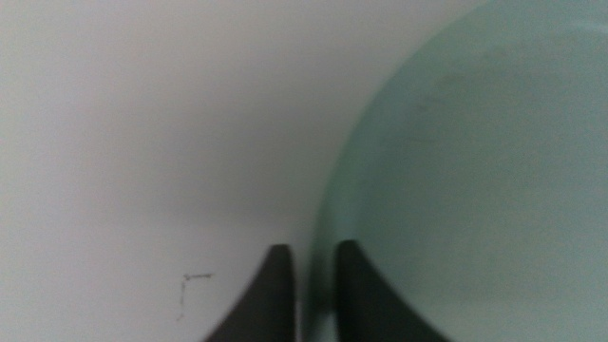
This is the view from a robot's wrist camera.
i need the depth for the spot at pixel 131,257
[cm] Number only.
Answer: 12.2
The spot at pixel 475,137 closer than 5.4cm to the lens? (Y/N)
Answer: N
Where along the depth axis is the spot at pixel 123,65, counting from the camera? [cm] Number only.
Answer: 13.2
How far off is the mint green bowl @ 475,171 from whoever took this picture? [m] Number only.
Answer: 0.134
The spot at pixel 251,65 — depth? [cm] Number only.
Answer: 13.6
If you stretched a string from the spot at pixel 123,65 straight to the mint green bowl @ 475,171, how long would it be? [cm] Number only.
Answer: 11.3
